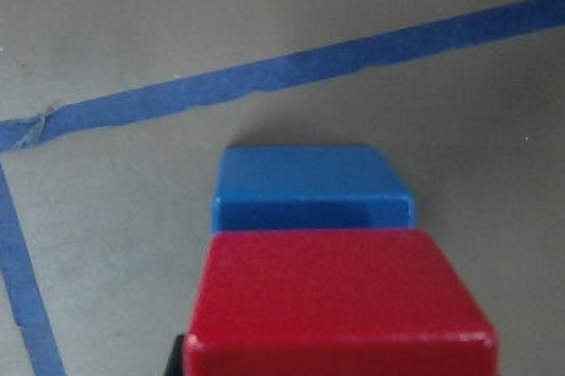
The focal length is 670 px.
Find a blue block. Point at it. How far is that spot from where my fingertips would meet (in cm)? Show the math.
Where the fingertips would meet: at (321, 368), depth ≈ 16.0 cm
Blue block: at (306, 188), depth ≈ 16.7 cm
Forward = object depth - fingertip depth = 16.7 - 16.0 = 0.7 cm
Right of the fingertips ≈ -0.3 cm
Down from the fingertips ≈ -4.2 cm
Total distance = sqrt(forward^2 + right^2 + down^2) = sqrt(0.7^2 + (-0.3)^2 + (-4.2)^2) = 4.3 cm
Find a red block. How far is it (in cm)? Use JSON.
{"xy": [335, 350], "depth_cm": 11.3}
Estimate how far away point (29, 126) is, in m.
0.20
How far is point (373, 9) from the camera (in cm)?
19.9
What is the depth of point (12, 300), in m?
0.22
